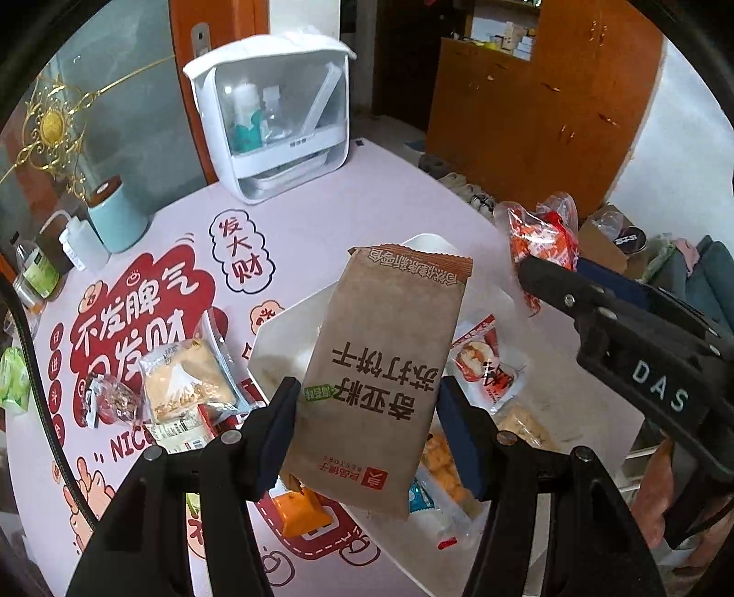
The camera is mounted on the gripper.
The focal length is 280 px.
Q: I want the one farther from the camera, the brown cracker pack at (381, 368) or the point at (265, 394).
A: That would be the point at (265, 394).
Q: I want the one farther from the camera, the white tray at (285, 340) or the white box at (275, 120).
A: That would be the white box.
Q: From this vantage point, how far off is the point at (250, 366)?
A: Around 230 mm.
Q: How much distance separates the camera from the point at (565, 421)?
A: 259 mm from the camera.
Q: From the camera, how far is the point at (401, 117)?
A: Roughly 2532 mm.
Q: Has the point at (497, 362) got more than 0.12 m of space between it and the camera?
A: Yes.
